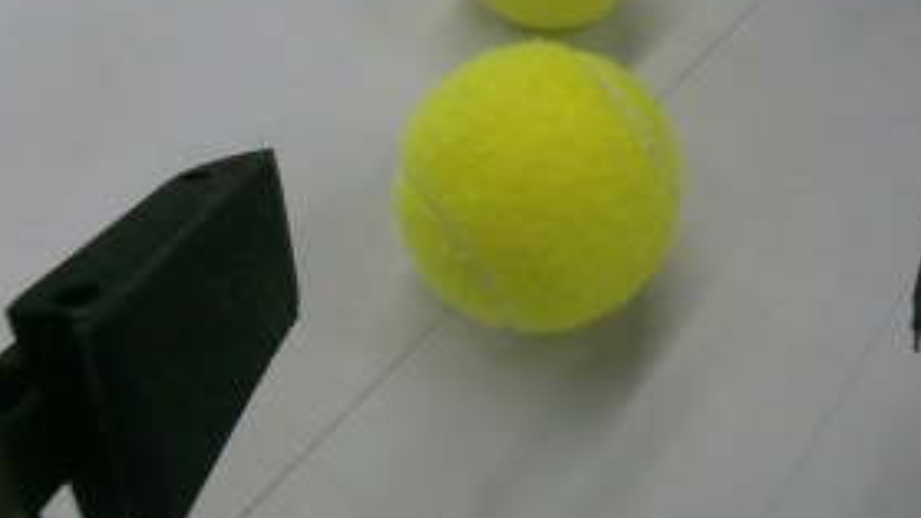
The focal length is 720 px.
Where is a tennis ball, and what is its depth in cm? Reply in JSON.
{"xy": [539, 173], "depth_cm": 13.9}
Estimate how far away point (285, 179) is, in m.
0.205
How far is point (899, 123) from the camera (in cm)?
22.9
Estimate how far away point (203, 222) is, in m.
0.076
